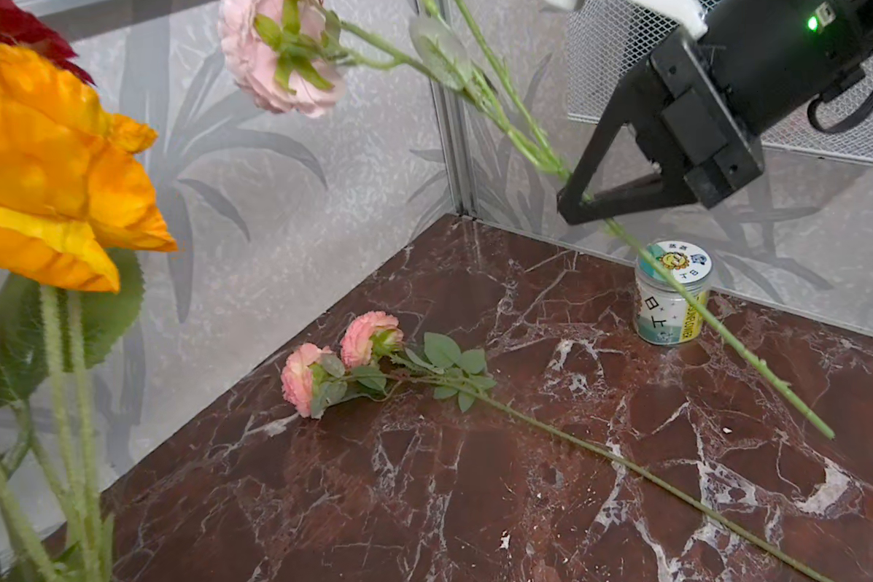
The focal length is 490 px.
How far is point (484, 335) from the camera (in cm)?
62.4
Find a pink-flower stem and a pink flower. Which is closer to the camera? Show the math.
Pink-flower stem: at (740, 532), depth ≈ 41.9 cm
Pink flower: at (371, 331), depth ≈ 56.6 cm
Compare the depths: 41.9 < 56.6
Closer: pink-flower stem
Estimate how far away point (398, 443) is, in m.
0.522
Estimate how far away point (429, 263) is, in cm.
74.8
